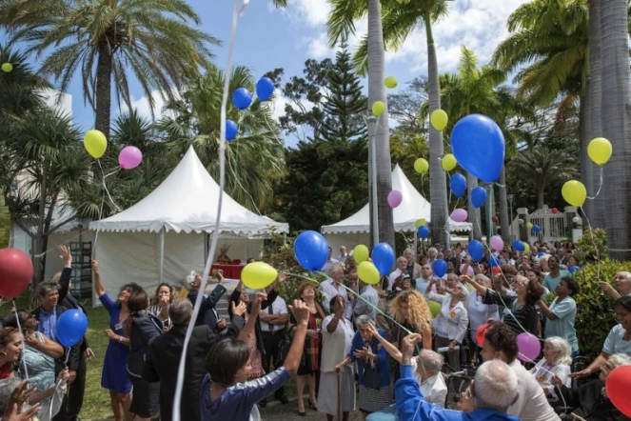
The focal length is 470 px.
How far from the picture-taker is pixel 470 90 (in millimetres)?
23719

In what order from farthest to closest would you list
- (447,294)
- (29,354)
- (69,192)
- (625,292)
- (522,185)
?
(522,185)
(69,192)
(447,294)
(625,292)
(29,354)

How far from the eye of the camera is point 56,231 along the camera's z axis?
15.5 metres

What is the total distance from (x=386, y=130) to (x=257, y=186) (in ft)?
29.4

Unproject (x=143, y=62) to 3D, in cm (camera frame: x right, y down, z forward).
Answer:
(-586, -503, 1588)

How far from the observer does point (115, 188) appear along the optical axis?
1448 centimetres

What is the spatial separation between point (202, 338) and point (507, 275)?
4.77m

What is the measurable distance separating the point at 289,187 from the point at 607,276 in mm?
23070

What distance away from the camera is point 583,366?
4.88m

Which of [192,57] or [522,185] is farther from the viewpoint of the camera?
[522,185]

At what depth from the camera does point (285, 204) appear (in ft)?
93.4

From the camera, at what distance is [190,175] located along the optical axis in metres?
12.7

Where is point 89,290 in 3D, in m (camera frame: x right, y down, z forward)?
(-6.97, 2.48, 14.43)

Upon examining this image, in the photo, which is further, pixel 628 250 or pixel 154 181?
pixel 154 181

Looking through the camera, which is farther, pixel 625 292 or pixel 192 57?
pixel 192 57

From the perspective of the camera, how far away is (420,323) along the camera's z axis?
12.7 feet

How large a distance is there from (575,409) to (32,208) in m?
14.6

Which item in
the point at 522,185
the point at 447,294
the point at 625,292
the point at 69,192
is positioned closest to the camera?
the point at 625,292

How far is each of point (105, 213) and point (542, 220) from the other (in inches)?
1015

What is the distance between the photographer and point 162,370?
3.08 metres

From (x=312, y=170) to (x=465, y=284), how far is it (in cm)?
2146

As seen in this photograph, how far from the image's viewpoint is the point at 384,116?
9.73 metres

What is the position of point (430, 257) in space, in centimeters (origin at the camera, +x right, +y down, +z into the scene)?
(244, 100, 990)
